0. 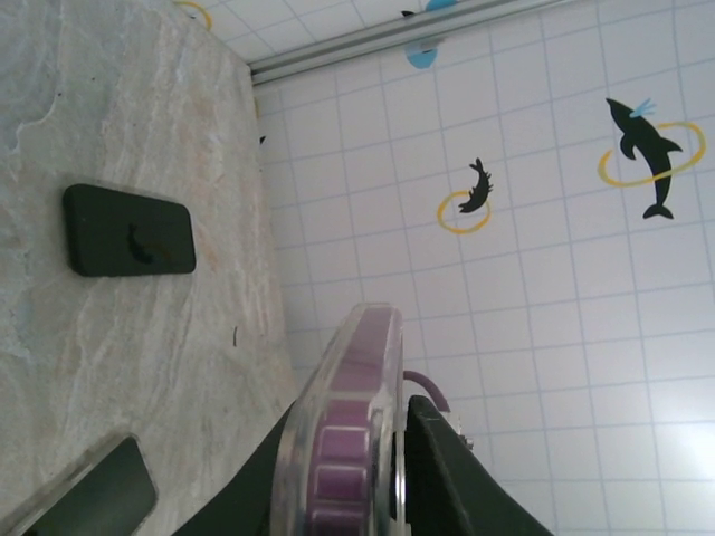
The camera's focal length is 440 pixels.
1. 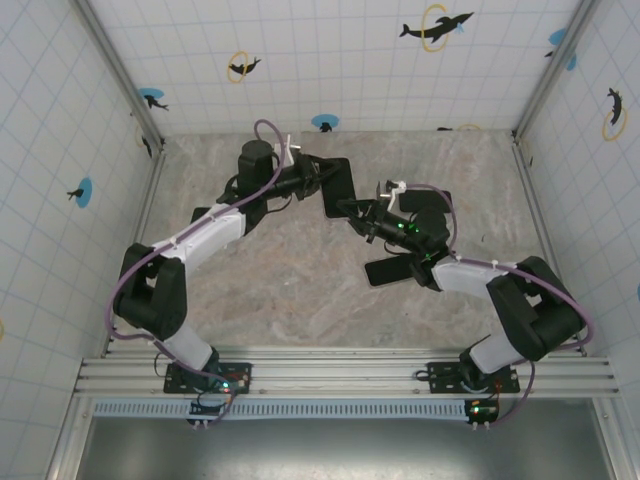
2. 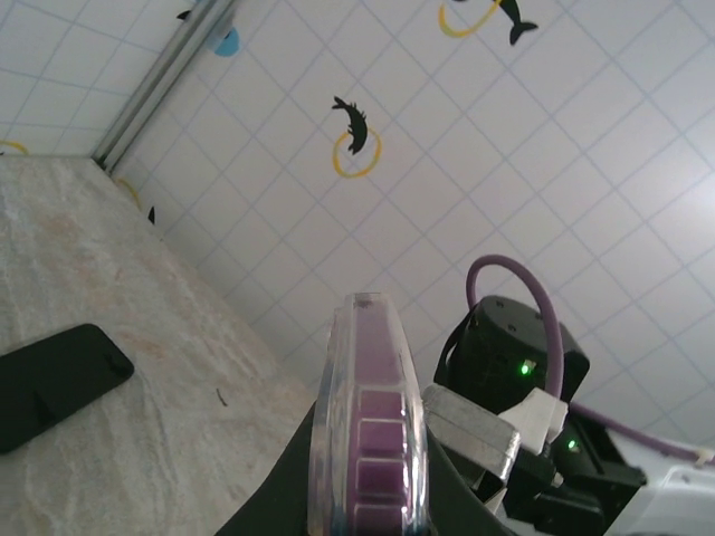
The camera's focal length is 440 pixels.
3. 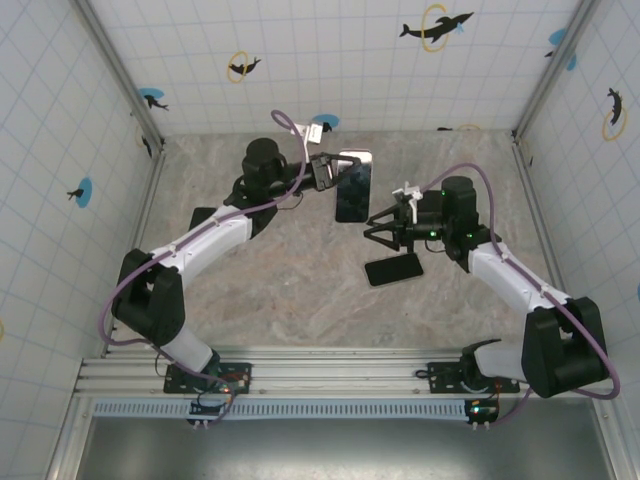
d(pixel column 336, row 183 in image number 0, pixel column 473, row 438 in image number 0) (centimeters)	47
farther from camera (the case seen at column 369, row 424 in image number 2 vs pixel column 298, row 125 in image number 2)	pixel column 298, row 125 in image number 2
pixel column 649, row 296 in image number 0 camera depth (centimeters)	62
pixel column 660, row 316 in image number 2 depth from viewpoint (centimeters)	62
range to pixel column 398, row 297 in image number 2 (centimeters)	69
